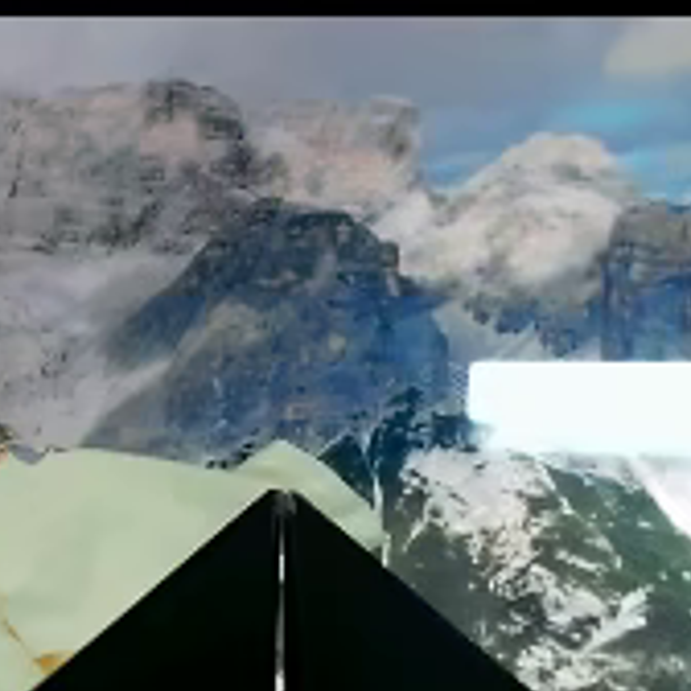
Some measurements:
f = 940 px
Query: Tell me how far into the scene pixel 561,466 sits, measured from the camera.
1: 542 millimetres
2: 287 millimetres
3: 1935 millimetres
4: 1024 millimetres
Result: 1: 542 millimetres
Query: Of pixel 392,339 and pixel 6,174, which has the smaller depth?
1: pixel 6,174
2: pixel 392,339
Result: 2: pixel 392,339
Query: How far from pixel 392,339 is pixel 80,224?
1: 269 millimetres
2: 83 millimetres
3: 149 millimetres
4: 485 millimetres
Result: 1: 269 millimetres
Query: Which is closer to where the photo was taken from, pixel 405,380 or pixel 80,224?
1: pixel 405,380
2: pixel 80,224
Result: 1: pixel 405,380
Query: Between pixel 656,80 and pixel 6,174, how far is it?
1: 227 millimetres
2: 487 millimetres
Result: 2: 487 millimetres
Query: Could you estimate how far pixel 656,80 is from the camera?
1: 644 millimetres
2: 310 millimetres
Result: 1: 644 millimetres
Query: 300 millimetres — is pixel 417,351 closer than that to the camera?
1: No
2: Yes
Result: 1: No
